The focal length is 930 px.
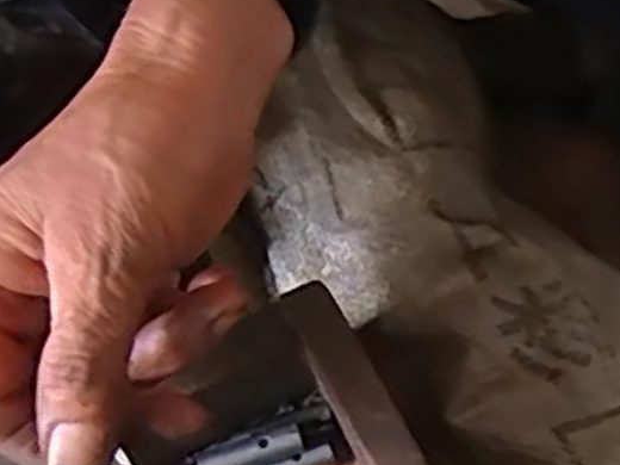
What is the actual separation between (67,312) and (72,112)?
0.053 meters

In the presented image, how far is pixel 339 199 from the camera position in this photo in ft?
1.240

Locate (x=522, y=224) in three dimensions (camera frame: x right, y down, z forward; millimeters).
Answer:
(89, -3, 379)

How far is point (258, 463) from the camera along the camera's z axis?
339mm

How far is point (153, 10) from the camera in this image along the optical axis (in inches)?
10.83

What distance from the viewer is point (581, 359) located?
358mm

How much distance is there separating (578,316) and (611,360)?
22 mm

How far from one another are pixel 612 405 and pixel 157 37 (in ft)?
0.700

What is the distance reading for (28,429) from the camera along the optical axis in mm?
265

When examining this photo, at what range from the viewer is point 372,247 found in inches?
14.42

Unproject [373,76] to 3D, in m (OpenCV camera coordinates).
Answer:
(0.030, -0.069, 0.416)

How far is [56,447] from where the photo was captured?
0.250 metres

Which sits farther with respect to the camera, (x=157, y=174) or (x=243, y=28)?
(x=243, y=28)

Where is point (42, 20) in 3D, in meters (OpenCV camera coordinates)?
(-0.083, -0.067, 0.315)

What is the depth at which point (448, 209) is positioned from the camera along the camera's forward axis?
0.374 meters

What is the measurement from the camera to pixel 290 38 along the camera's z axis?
0.311 metres

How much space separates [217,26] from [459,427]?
0.175 metres

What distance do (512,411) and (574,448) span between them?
28 mm
